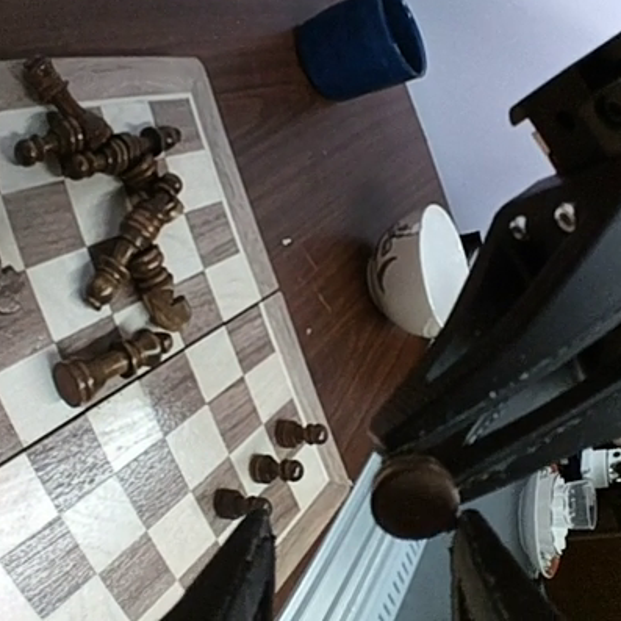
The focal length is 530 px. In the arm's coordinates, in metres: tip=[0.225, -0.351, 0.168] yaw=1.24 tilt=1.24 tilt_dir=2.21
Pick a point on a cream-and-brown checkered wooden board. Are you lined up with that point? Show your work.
Cream-and-brown checkered wooden board: at (3, 502)
Spot straight below the gripper: (365, 534)
Offset right in the image ≈ -0.017 m
Offset up in the image ≈ -0.007 m (measured parallel to the ground, though from here the point appears above the landing spot)
Image right, in the arm's axes = (cos(yaw), sin(yaw)) = (cos(1.24), sin(1.24)) = (0.325, 0.946)
Image up, in the arm's axes = (-sin(yaw), cos(yaw)) = (-0.946, 0.325)
Move = offset right · image right + offset up · image up = -0.017 · (0.325, 0.946) + (-0.007) · (-0.946, 0.325) = (0.001, -0.018) m
Goal = tip + move = (0.225, -0.351) + (0.001, -0.018) = (0.226, -0.369) m
Distance to move = √(0.001² + (-0.018)²) = 0.018 m
Lined up (within 0.02 m)? 0.018 < 0.02, so yes
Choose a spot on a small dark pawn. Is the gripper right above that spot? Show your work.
Small dark pawn: at (232, 504)
Spot straight below the gripper: (365, 534)
Offset right in the image ≈ 0.093 m (measured parallel to the ground, though from here the point appears left of the landing spot)
Offset up in the image ≈ 0.004 m
Image right, in the arm's axes = (cos(yaw), sin(yaw)) = (cos(1.24), sin(1.24)) = (0.325, 0.946)
Image up, in the arm's axes = (-sin(yaw), cos(yaw)) = (-0.946, 0.325)
Move = offset right · image right + offset up · image up = 0.093 · (0.325, 0.946) + 0.004 · (-0.946, 0.325) = (0.026, 0.089) m
Goal = tip + move = (0.225, -0.351) + (0.026, 0.089) = (0.251, -0.262) m
Distance to move = √(0.026² + 0.089²) = 0.093 m
Lined up (within 0.02 m)? 0.093 ≥ 0.02, so no
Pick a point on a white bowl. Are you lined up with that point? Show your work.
White bowl: at (416, 272)
Spot straight below the gripper: (365, 534)
Offset right in the image ≈ 0.241 m
Offset up in the image ≈ 0.179 m
Image right, in the arm's axes = (cos(yaw), sin(yaw)) = (cos(1.24), sin(1.24)) = (0.325, 0.946)
Image up, in the arm's axes = (-sin(yaw), cos(yaw)) = (-0.946, 0.325)
Move = offset right · image right + offset up · image up = 0.241 · (0.325, 0.946) + 0.179 · (-0.946, 0.325) = (-0.091, 0.286) m
Goal = tip + move = (0.225, -0.351) + (-0.091, 0.286) = (0.134, -0.065) m
Distance to move = √((-0.091)² + 0.286²) = 0.300 m
Lined up (within 0.02 m)? 0.300 ≥ 0.02, so no
